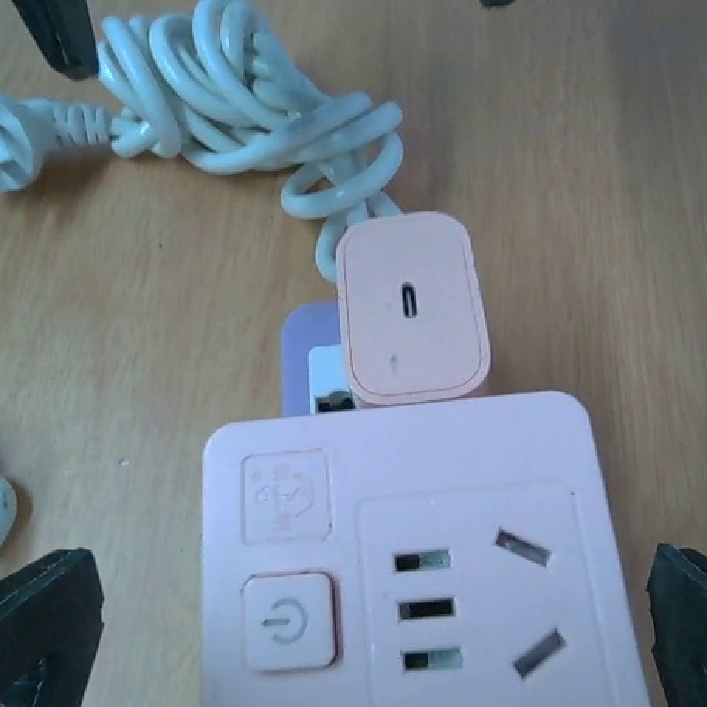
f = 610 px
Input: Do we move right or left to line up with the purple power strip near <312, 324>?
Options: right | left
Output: left
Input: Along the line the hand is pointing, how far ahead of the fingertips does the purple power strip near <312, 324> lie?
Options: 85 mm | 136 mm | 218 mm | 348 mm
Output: 85 mm
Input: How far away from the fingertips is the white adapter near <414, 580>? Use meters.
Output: 0.014 m.
